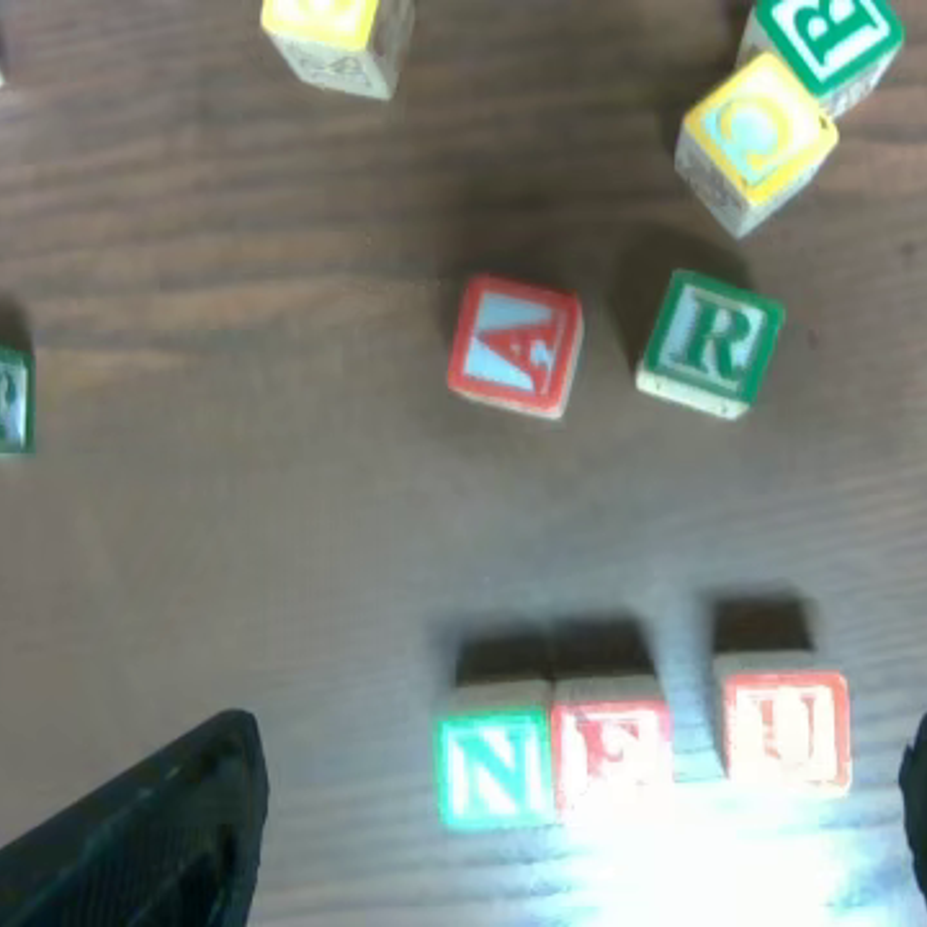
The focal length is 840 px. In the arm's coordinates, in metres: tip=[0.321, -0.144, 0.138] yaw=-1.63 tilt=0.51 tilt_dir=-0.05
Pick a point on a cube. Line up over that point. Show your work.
Cube: at (516, 346)
Spot straight below the gripper: (575, 609)
Error right in the image ≈ -0.015 m
Error up in the image ≈ 0.070 m
Image right, in the arm's axes = (cos(yaw), sin(yaw)) = (cos(-1.63), sin(-1.63)) = (-0.059, -0.998)
Image up, in the arm's axes = (-sin(yaw), cos(yaw)) = (0.998, -0.059)
Move = error right × image right + error up × image up = -0.015 × (-0.059, -0.998) + 0.070 × (0.998, -0.059) = (0.071, 0.011) m
New position = tip + move = (0.321, -0.144) + (0.071, 0.011) = (0.392, -0.133) m
Length of the move = √(0.071² + 0.011²) = 0.072 m
Already lined up (within 0.02 m)? 0.072 ≥ 0.02, so no
